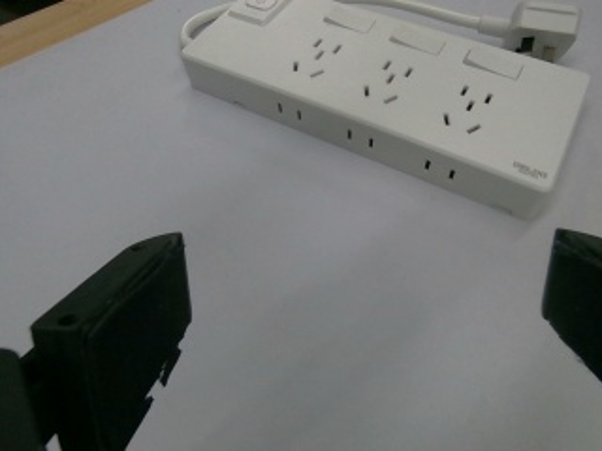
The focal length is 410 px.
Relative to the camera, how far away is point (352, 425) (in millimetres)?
157

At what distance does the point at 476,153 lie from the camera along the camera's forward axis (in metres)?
0.185

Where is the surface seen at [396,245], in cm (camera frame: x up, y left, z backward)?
(-0.9, -4.6, -19.3)

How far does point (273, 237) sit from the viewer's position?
0.202 metres

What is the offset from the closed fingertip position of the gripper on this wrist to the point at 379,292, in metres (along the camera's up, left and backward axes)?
(-0.023, -0.019, -0.070)

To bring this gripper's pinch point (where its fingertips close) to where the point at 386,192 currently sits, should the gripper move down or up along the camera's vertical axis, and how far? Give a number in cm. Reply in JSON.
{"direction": "up", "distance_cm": 2.5}

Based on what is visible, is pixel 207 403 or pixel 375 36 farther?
pixel 375 36

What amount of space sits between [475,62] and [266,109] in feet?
0.385

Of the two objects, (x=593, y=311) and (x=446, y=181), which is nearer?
(x=593, y=311)

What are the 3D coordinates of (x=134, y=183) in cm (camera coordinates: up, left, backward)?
(2.3, 9.1, -22.8)

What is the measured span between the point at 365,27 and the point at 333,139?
73 millimetres

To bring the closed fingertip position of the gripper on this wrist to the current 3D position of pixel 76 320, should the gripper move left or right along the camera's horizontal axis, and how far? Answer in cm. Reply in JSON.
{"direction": "left", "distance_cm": 5.0}

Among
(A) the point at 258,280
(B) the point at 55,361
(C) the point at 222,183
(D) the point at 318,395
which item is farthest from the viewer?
(C) the point at 222,183

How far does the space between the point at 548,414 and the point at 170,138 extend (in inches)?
9.08

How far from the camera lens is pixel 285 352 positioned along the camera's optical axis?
0.174 m

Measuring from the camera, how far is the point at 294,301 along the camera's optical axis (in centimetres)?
18.5

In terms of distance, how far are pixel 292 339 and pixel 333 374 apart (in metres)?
0.023

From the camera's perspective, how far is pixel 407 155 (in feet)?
0.660

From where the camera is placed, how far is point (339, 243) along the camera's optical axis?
0.646 ft

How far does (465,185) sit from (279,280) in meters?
0.101

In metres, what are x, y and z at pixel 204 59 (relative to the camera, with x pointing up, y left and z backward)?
(0.095, 0.055, -0.237)

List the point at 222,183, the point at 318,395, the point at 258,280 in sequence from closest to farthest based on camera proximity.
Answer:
the point at 318,395
the point at 258,280
the point at 222,183

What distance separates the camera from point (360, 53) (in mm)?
227

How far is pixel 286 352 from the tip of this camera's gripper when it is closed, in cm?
8.0

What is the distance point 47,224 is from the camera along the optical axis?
0.724 ft

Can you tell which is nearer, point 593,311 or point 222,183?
point 593,311

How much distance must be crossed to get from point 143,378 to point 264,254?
0.123 m
